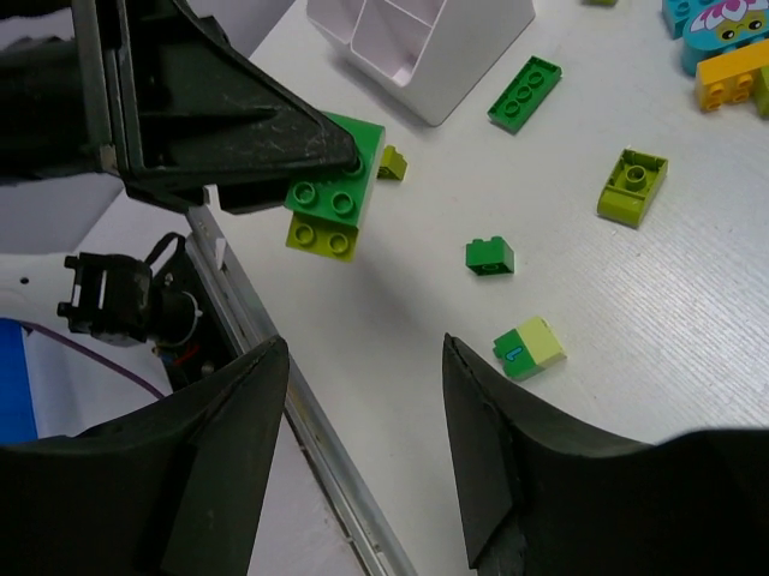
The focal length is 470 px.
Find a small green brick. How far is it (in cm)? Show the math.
Pixel: (487, 257)
Opposite edges: (467, 258), (513, 253)
Apparent size = sqrt((513 - 467)^2 + (258 - 253)^2) = 46 px
Real size ≈ 3.8 cm
Distance from the camera = focal length * real size / apparent size = 470 * 3.8 / 46 = 38.8 cm
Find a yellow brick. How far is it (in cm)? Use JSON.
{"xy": [727, 75], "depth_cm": 31.9}
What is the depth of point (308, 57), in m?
0.592
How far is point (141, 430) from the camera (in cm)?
7.4
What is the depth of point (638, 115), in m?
0.373
